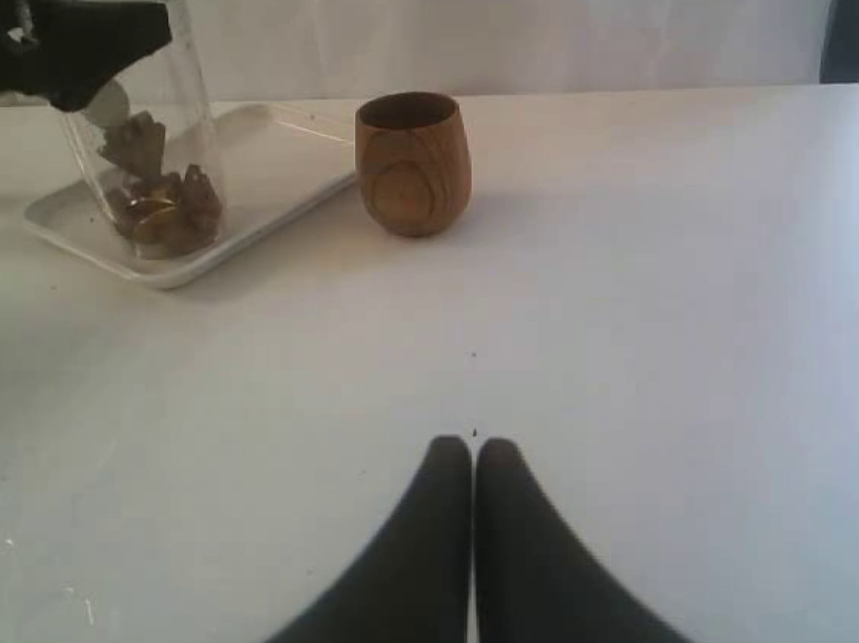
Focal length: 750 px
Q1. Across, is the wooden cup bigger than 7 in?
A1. no

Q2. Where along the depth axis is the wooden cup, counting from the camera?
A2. That's 17.4 in.

